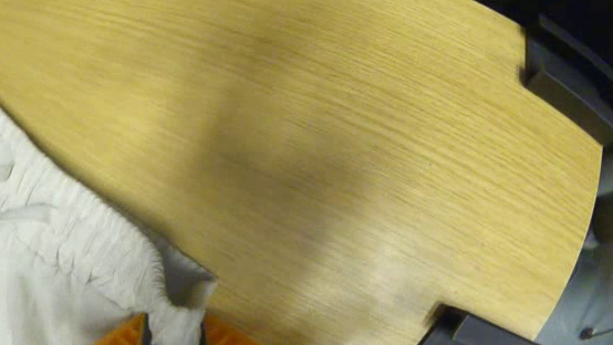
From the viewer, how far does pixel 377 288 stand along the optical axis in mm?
142

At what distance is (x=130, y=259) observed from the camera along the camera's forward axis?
128 mm

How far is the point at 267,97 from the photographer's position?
162 millimetres

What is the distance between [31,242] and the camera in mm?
128

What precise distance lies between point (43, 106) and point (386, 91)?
178mm

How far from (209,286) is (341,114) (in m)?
0.099

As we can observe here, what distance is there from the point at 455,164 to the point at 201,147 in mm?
115

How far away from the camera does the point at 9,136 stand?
0.143 m

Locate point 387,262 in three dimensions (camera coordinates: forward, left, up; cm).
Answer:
(14.5, -3.6, -4.0)

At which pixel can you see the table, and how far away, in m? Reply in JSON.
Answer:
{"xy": [300, 129], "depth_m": 0.158}

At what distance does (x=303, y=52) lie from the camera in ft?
0.555

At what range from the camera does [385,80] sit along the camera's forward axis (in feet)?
0.548

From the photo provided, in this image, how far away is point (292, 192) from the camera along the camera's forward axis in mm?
150

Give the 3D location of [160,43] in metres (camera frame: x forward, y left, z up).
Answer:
(0.169, 0.070, 0.078)

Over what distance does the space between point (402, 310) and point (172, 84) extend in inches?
6.09
